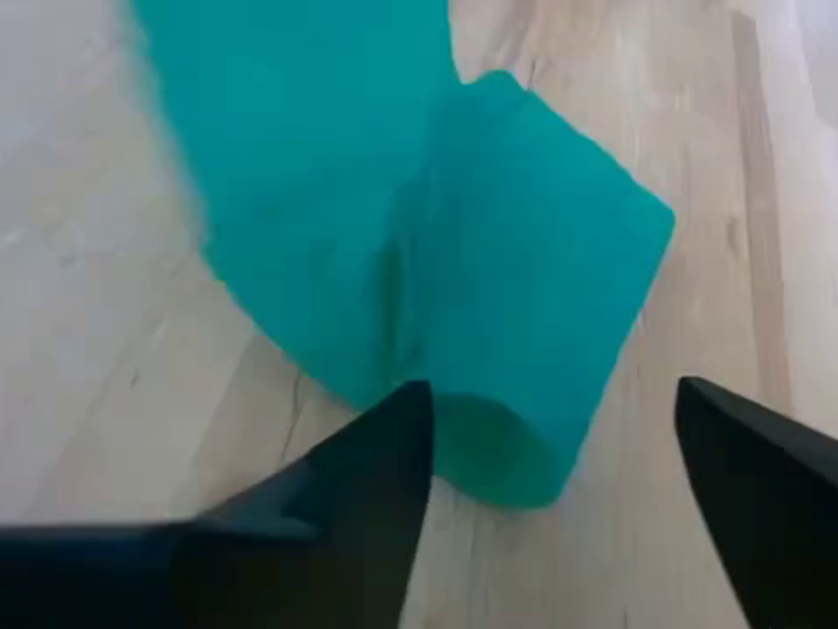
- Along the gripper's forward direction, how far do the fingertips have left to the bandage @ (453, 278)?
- 3.2 centimeters
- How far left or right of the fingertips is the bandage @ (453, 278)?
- left 2.2 centimeters
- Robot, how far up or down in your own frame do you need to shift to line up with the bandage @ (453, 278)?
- up 1.6 centimeters
